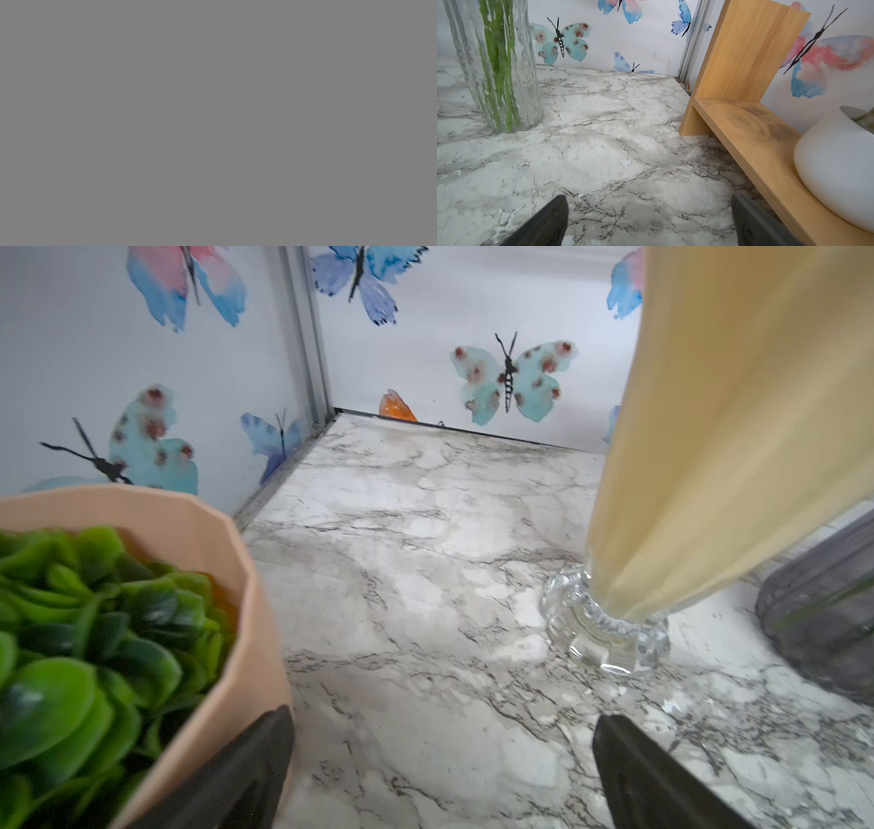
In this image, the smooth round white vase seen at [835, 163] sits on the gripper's right.
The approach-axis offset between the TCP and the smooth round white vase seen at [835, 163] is 5.0 cm.
